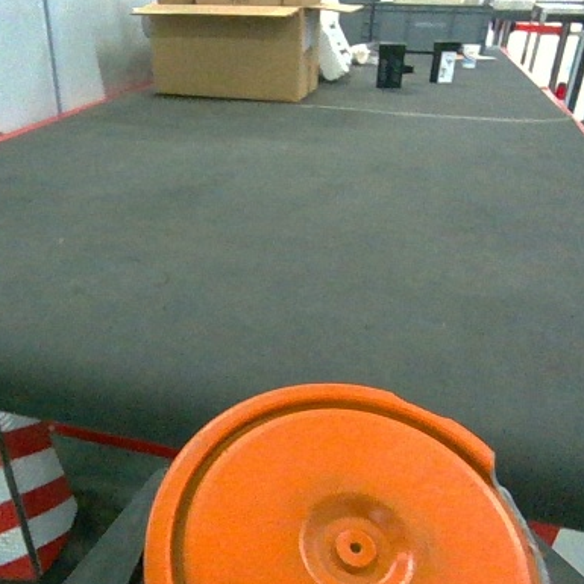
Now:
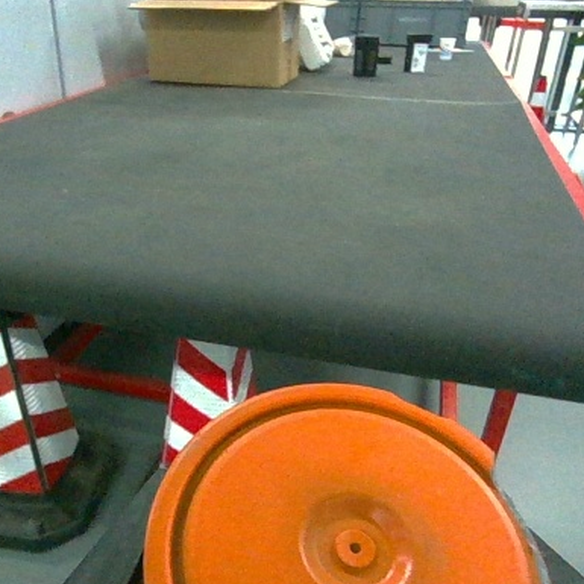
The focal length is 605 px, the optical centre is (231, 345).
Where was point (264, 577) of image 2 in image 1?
moved
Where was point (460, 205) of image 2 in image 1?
[552, 263]
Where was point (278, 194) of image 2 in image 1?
[324, 247]
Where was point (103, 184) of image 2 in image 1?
[108, 231]
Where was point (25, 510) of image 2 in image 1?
out of view
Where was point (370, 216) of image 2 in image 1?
[446, 280]
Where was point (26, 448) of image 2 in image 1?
[15, 530]
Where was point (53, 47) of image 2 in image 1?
[48, 58]
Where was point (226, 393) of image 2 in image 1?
hidden
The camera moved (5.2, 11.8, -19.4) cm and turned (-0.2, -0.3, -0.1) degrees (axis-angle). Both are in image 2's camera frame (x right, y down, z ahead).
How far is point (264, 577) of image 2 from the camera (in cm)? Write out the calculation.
Match in image 1: it moved, so can't triangulate
Depth ≈ 6.5 cm
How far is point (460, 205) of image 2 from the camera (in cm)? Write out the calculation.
Match in image 1: (552, 263)
Lens distortion: small
Without the rotation = (552, 263) rotated by (0.2, 0.3, 0.1) degrees = (556, 261)
Shift in x = 556 - 460 = 96 px
Pixels from centre = 556 - 231 = 325 px
Depth = (focal length * move right - pixels from centre * move ahead) / shift = (605 * 5.2 - 325 * (-19.4)) / 96 = (3146 - (-6305)) / 96 = 9451 / 96 = 98.4 cm
